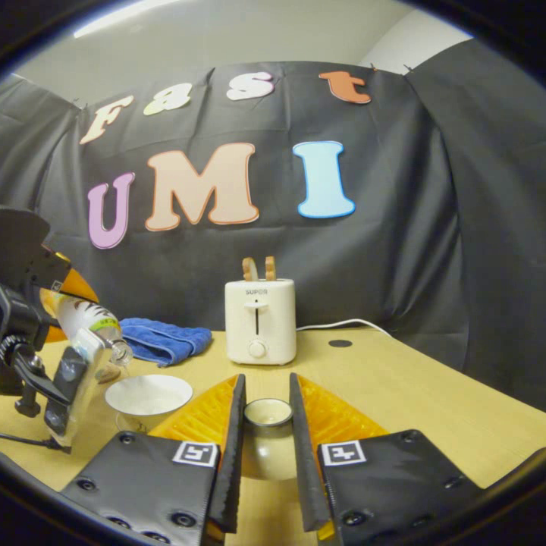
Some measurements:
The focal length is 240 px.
Q: Is the white toaster more than 34 centimeters wide, edge to edge?
A: No.
Q: From the camera, how far is the blue cloth (centimeters)?
A: About 47.4 centimeters.
Q: Between the white toaster and the white teacup lid, which is further from where the shot was taken?
A: The white toaster.
Q: How far would I have to move to get from the blue cloth at (161,340) to the white teacup lid at (268,440) in a straight line (centimeters)?
A: About 45.1 centimeters.
